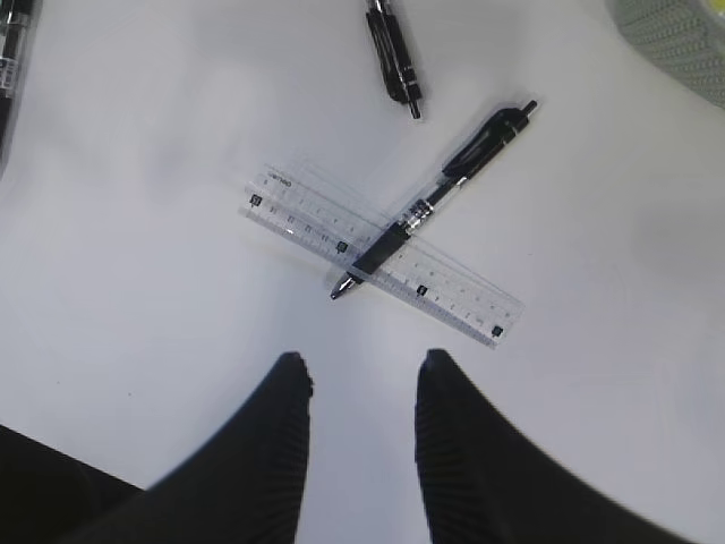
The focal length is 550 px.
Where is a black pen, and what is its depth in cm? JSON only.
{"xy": [506, 124], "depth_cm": 28.3}
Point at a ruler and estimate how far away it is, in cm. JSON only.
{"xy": [296, 206], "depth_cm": 28.5}
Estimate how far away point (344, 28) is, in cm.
28.6
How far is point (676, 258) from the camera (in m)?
0.303
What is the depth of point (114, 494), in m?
0.325
